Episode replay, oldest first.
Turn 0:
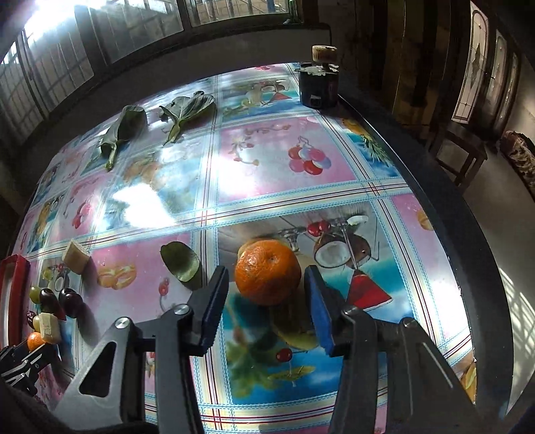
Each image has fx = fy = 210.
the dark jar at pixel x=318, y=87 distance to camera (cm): 22
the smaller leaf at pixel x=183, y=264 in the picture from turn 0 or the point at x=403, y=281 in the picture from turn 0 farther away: smaller leaf at pixel x=183, y=264 in the picture from turn 0
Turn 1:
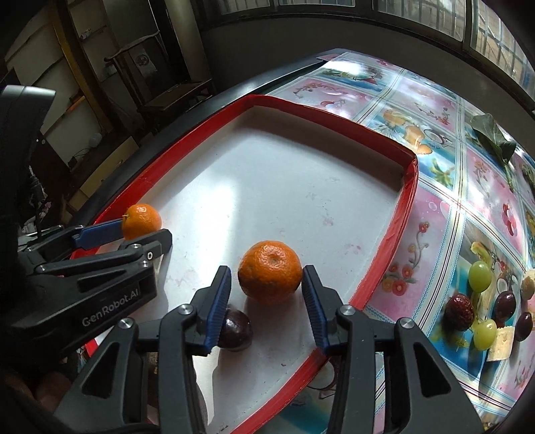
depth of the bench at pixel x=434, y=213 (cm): 14
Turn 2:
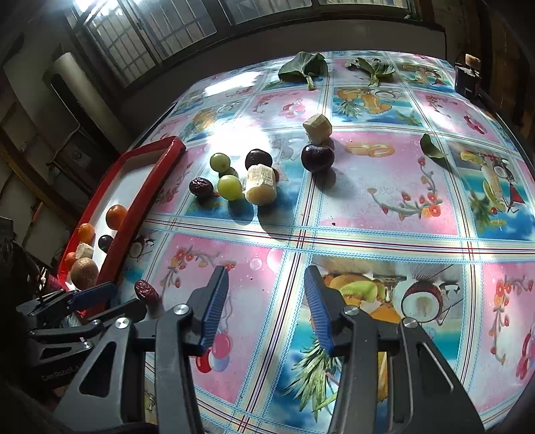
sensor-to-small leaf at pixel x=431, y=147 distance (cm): 16
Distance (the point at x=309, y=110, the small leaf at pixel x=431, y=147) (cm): 17
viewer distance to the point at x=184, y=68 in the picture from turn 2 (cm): 112
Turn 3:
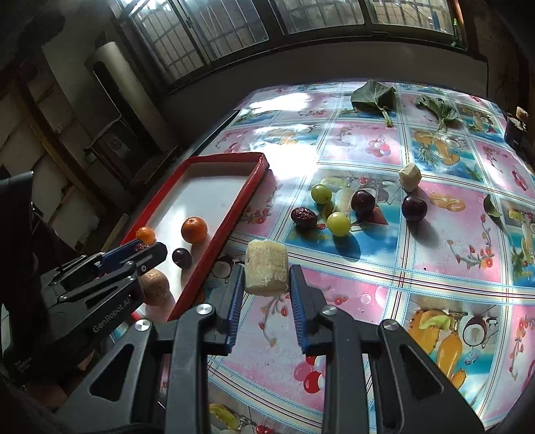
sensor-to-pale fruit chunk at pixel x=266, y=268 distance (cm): 11
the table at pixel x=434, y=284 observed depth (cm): 14
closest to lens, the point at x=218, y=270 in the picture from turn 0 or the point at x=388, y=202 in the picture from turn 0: point at x=218, y=270 in the picture from turn 0
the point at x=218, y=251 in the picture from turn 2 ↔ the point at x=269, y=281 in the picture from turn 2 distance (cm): 6
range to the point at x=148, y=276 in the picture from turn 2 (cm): 19
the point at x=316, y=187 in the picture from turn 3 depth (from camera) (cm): 24
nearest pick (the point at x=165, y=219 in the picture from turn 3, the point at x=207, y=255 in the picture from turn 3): point at x=207, y=255 in the picture from turn 3
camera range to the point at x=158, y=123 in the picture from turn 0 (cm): 29
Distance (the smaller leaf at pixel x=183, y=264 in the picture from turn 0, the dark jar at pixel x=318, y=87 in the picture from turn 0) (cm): 26
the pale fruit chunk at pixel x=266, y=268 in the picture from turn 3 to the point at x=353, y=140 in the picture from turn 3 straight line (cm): 29
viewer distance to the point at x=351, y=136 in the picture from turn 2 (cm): 20
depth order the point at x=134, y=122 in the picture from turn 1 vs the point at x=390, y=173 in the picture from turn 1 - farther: point at x=134, y=122 in the picture from turn 1
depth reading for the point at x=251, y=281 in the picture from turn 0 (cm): 10
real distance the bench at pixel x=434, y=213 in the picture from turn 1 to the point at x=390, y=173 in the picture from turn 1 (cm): 6
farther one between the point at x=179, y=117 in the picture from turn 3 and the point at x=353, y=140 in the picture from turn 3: point at x=179, y=117 in the picture from turn 3
